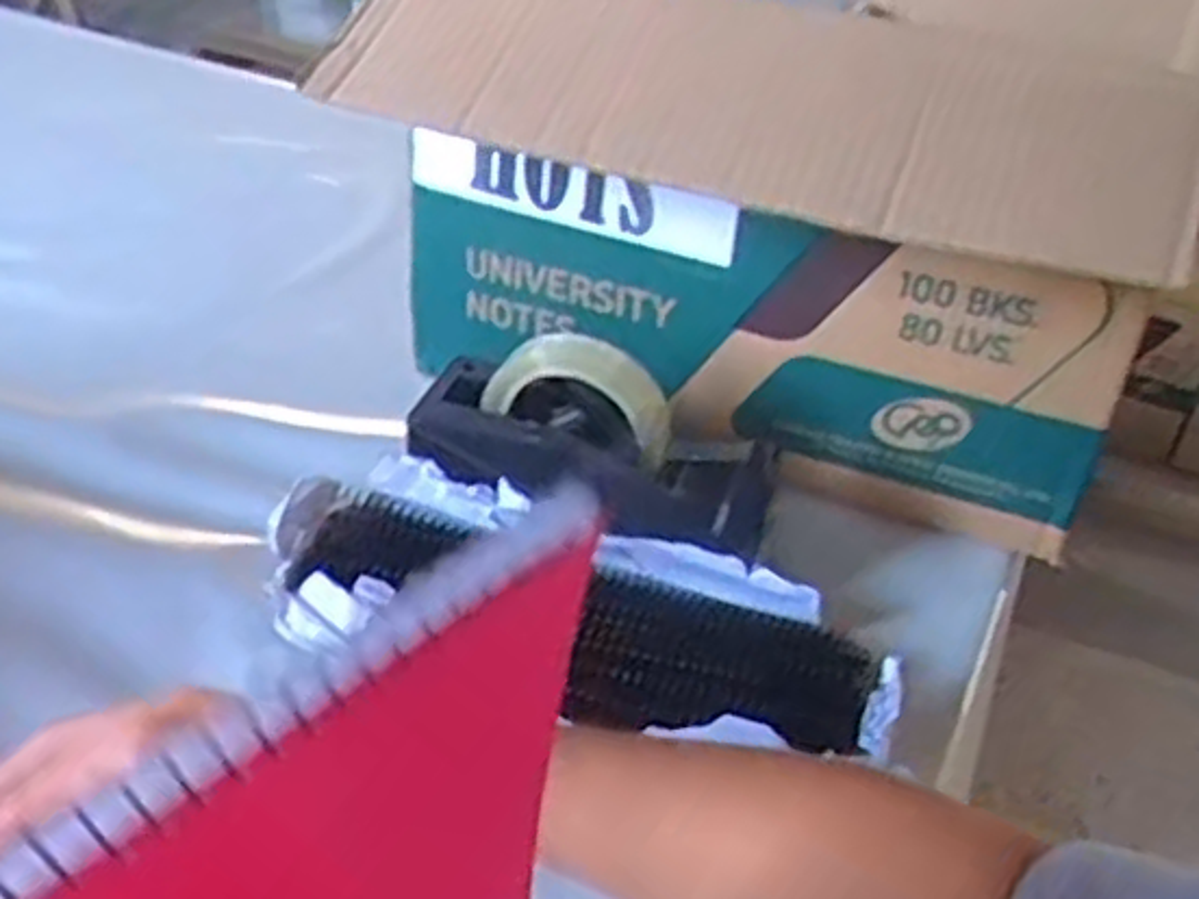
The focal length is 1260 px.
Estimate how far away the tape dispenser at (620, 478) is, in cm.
68.6
